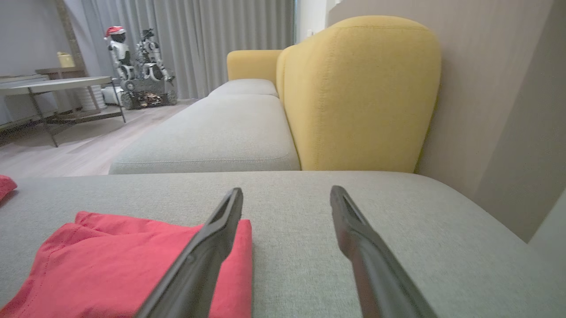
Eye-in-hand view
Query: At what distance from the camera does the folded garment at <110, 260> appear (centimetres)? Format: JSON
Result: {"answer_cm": 19.5}
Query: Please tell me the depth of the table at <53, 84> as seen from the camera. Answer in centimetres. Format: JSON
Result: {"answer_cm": 161.8}
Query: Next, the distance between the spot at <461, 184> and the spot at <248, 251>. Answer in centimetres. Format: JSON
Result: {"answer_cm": 51.2}
